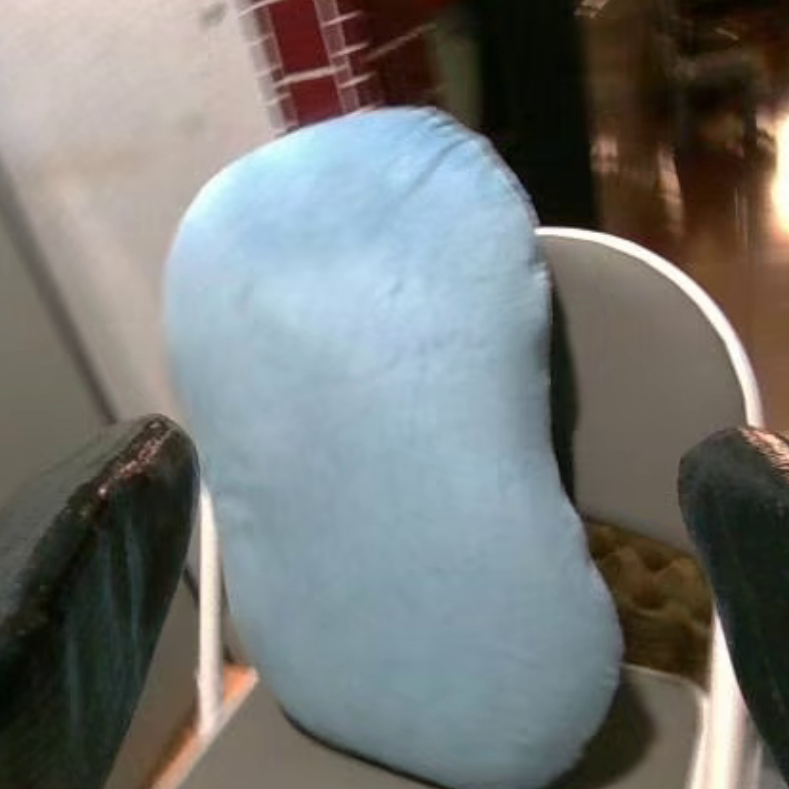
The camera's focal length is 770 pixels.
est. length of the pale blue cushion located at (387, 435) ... 45.5 centimeters
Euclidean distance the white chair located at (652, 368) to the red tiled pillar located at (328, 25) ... 31.3 centimeters
